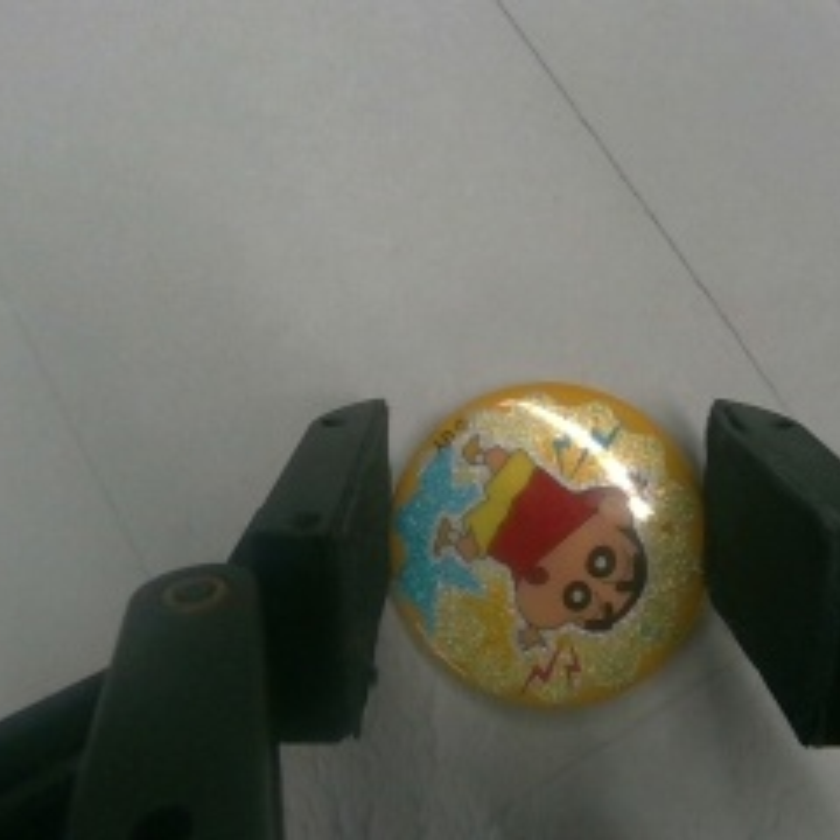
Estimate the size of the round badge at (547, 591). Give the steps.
Real size ~ 3.7 cm
Edge pixels: (547, 386), (547, 705)
Apparent size = 705 - 386 = 319 px
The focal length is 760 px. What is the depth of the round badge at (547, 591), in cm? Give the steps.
Depth = focal length * real size / apparent size = 760 * 3.7 / 319 = 8.8 cm
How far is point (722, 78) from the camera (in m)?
0.123
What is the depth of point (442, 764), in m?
0.103
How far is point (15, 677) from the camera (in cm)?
10.6
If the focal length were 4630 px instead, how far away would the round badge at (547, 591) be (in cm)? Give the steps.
Depth = focal length * real size / apparent size = 4630 * 3.7 / 319 = 53.7 cm
